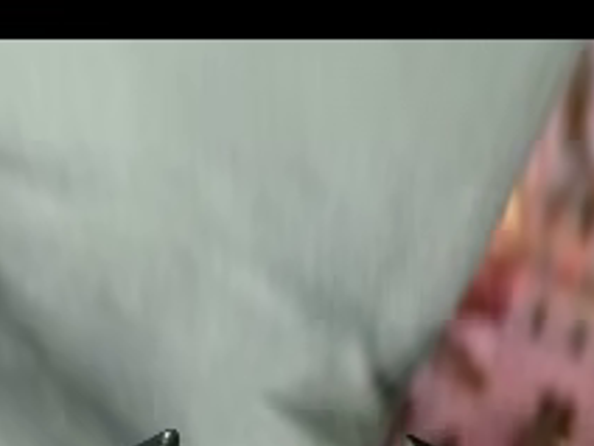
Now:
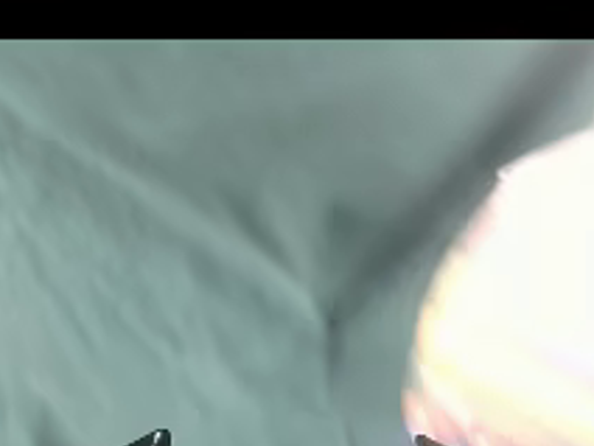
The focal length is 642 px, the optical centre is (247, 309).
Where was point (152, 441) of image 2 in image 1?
on the gripper
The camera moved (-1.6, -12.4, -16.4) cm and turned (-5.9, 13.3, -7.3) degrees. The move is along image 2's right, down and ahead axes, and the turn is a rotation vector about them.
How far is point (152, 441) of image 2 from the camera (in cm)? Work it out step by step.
Match in image 1: it moves with the camera, so can't triangulate
Estimated depth ≈ 18.1 cm
